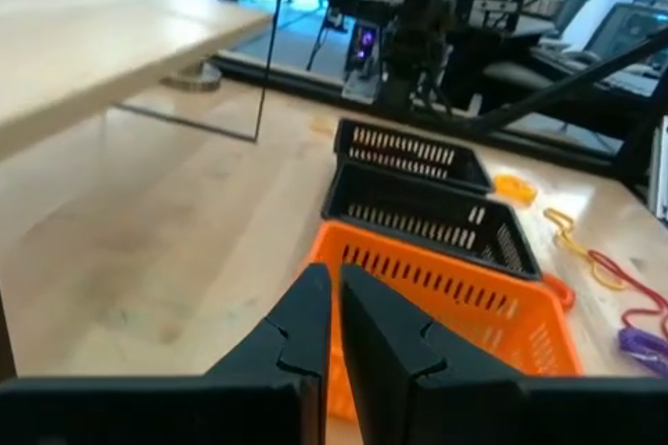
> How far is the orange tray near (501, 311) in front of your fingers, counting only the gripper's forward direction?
15.0 cm
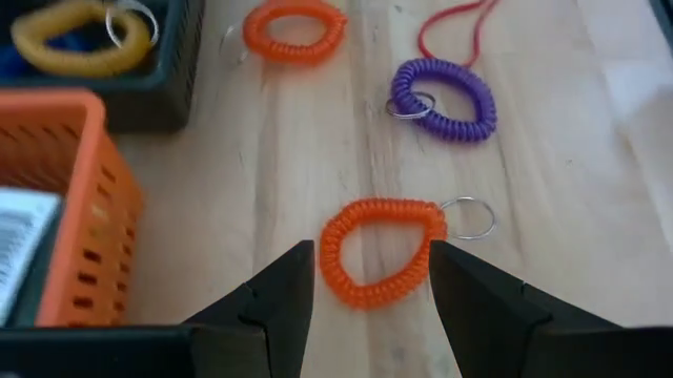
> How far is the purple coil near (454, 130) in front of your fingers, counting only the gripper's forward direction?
6.7 cm
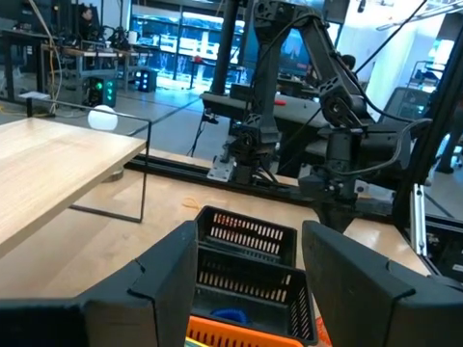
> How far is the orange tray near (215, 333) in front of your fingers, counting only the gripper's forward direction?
12.6 cm
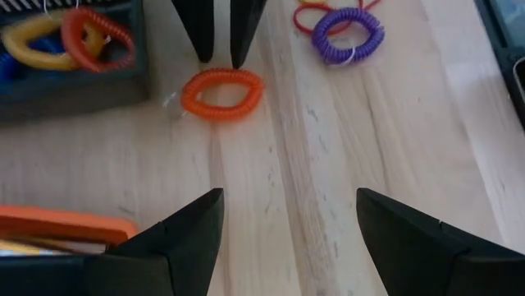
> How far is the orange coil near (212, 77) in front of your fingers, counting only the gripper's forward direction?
9.7 cm
